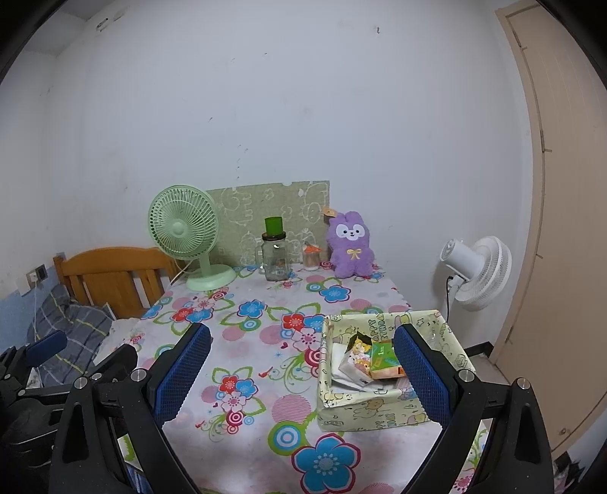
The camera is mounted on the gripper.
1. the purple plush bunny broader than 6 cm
yep
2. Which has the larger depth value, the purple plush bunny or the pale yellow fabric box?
purple plush bunny
